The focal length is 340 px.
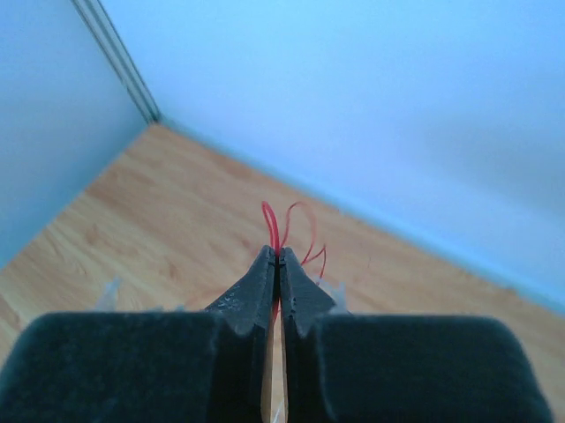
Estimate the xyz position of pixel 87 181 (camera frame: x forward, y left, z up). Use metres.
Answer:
(0.749, 0.422, 0.062)

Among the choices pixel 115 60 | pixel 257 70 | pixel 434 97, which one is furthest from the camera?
pixel 115 60

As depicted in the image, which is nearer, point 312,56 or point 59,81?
point 312,56

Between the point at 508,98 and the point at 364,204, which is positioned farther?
the point at 364,204

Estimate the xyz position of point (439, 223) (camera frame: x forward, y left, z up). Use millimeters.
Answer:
(510, -238, -21)

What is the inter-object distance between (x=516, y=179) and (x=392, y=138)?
144 mm

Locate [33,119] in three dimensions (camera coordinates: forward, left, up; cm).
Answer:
(60.9, 44.1, 16.1)

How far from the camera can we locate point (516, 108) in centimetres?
31.5

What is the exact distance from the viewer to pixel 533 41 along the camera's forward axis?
0.267m

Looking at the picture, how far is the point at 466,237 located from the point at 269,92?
0.359 metres

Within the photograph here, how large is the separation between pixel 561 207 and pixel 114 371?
18.28 inches

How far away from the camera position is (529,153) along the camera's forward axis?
0.342 meters

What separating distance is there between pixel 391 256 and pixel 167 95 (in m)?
0.540

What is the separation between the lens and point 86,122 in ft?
2.272

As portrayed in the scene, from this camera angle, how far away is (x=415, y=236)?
0.554 metres

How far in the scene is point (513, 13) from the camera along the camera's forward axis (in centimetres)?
26.1

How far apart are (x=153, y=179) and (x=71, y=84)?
22.7 cm

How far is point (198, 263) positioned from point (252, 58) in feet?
1.096

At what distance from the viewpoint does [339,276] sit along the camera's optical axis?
53.6cm

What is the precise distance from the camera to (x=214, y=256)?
582 mm

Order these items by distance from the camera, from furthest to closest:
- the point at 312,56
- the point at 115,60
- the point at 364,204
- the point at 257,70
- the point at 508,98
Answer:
the point at 115,60 → the point at 364,204 → the point at 257,70 → the point at 312,56 → the point at 508,98

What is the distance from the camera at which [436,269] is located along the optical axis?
1.713 feet
